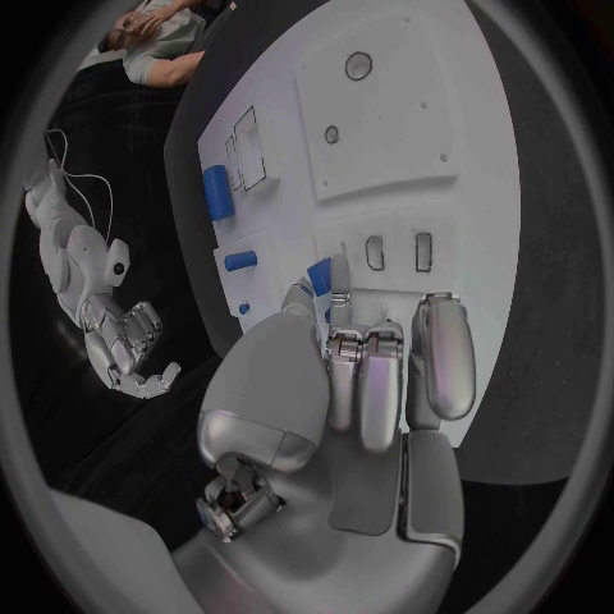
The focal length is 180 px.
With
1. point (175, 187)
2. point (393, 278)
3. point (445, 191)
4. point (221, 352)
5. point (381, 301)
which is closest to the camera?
point (445, 191)

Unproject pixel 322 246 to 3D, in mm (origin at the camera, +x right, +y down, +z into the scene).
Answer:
(12, -46, 157)

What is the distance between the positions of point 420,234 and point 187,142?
44.2cm

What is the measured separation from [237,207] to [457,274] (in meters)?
0.258

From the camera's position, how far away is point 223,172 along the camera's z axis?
7.57 inches

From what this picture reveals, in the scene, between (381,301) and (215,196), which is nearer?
(381,301)

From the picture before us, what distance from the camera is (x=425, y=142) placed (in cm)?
7.8

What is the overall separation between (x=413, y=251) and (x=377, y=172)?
5.2 centimetres

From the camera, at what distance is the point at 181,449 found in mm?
552

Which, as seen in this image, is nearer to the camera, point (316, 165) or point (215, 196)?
point (316, 165)

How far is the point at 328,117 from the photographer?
106 mm

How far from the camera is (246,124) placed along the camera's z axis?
144 millimetres

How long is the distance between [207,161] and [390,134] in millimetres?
276

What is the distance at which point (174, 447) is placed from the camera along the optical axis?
54.8 cm

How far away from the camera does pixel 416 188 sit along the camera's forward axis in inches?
3.94

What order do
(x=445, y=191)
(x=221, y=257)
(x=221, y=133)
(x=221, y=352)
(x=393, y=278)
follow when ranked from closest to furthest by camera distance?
(x=445, y=191) → (x=393, y=278) → (x=221, y=133) → (x=221, y=257) → (x=221, y=352)

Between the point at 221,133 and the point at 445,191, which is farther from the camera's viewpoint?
the point at 221,133

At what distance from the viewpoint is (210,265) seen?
1.127 ft

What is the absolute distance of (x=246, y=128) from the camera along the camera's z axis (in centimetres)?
14.9

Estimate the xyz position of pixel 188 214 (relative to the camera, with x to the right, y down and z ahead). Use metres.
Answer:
(-0.290, -0.180, 0.338)

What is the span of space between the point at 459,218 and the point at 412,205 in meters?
0.036

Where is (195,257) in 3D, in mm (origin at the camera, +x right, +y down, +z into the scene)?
(-295, -104, 387)

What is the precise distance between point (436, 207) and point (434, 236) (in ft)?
0.052
